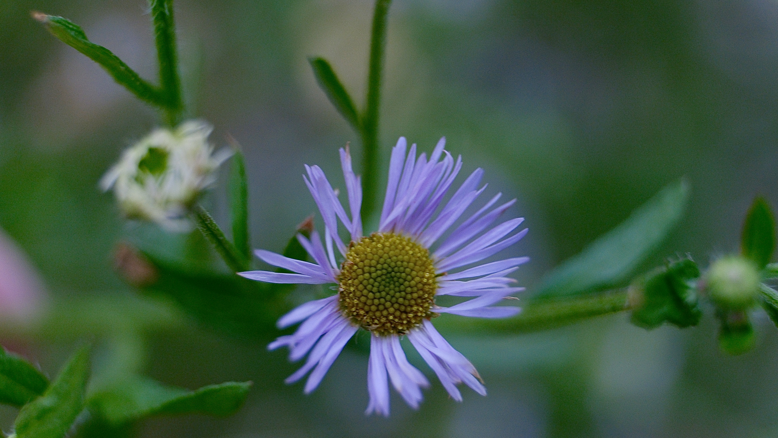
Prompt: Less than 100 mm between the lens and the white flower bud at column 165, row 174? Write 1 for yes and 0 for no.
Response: 1

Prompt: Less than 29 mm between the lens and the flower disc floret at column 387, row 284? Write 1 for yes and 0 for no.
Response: 0

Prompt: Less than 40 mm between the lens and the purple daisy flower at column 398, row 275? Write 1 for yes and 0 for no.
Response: 0

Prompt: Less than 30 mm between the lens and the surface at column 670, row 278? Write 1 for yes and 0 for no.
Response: 0

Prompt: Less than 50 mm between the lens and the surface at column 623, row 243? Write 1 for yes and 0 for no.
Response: 0

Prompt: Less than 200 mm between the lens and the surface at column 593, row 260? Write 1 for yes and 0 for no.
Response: 1

